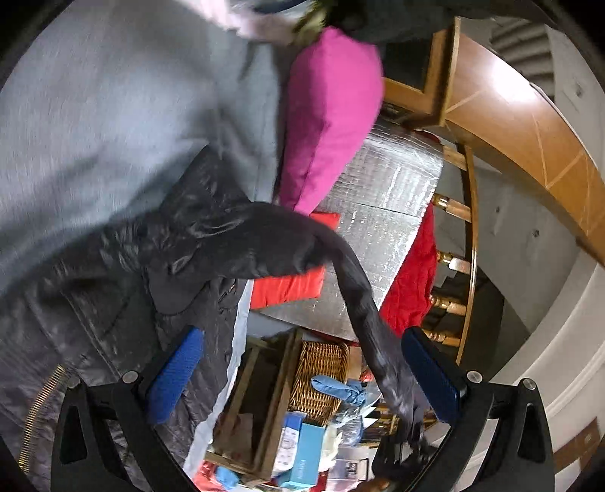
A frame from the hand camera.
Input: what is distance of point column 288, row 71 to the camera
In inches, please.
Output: Looks like 10.2 inches.
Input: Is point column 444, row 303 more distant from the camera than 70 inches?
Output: no
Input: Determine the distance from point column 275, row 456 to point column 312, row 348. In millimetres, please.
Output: Straight line: 516 millimetres.
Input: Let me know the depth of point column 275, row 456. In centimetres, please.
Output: 61.6 centimetres, roughly.
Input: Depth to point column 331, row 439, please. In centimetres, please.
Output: I'd say 77.5 centimetres.
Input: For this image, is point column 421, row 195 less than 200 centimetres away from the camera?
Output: yes
